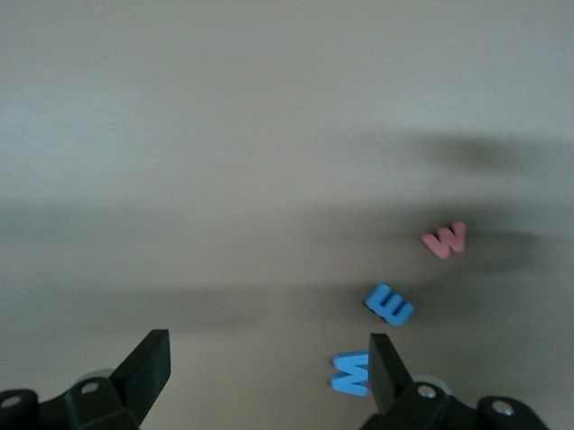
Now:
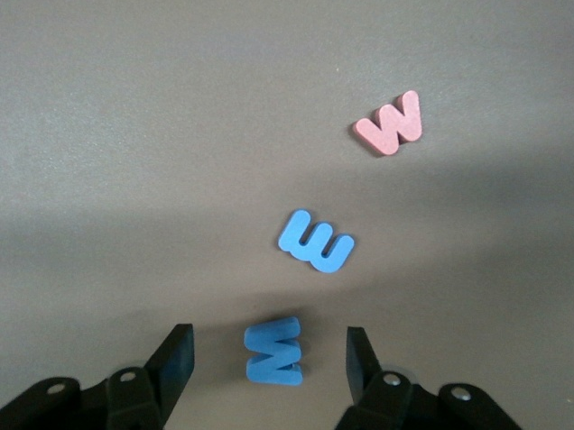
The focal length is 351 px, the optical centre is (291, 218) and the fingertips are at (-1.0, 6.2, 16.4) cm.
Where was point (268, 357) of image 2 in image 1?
[348, 375]
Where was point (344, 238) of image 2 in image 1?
[408, 305]
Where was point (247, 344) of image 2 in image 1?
[335, 365]
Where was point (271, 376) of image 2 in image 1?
[346, 387]
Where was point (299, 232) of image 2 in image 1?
[380, 297]
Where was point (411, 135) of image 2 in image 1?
[457, 249]
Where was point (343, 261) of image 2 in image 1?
[405, 320]
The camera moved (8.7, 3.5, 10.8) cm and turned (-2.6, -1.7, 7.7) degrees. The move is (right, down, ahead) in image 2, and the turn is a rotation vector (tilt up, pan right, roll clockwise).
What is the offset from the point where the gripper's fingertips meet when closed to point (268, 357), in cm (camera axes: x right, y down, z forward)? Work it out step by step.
In image 1: (348, 375)
Lens distortion: small
With the camera's turn undone = (348, 375) rotated by (2.6, 1.7, -7.7) degrees = (377, 348)
Disparity in x = 377 − 268 = 109 px
Pixels from centre = 377 − 291 = 86 px
Depth = (focal length × move right − pixels from centre × move ahead) ÷ disparity = (351 × 8.7 − 86 × 10.8) ÷ 109 = (3053.7 − 928.8) ÷ 109 = 2124.9 ÷ 109 = 19.5 cm
Right of the camera = (x − centre x) × depth ÷ focal length = (268 − 291) × 19.5 ÷ 351 = -1.3 cm
Down from the camera = (y − centre y) × depth ÷ focal length = (357 − 218) × 19.5 ÷ 351 = 7.7 cm
From the fingertips = (right, down, depth) − fingertips = (-1.3, 7.7, 19.5) − (-1.0, 6.2, 16.4) = (-0.3, 1.5, 3.1) cm
Between the fingers? no
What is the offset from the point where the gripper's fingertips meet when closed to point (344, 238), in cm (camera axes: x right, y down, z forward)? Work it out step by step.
In image 1: (408, 305)
Lens distortion: small
With the camera's turn undone = (408, 305) rotated by (2.6, 1.7, -7.7) degrees = (428, 272)
Disparity in x = 428 − 344 = 84 px
Pixels from centre = 428 − 291 = 137 px
Depth = (focal length × move right − pixels from centre × move ahead) ÷ disparity = (351 × 8.7 − 137 × 10.8) ÷ 84 = (3053.7 − 1479.6) ÷ 84 = 1574.1 ÷ 84 = 18.7 cm
Right of the camera = (x − centre x) × depth ÷ focal length = (344 − 291) × 18.7 ÷ 351 = 2.8 cm
Down from the camera = (y − centre y) × depth ÷ focal length = (238 − 218) × 18.7 ÷ 351 = 1.1 cm
From the fingertips = (right, down, depth) − fingertips = (2.8, 1.1, 18.7) − (-1.0, 6.2, 16.4) = (3.8, -5.1, 2.3) cm
Between the fingers? no
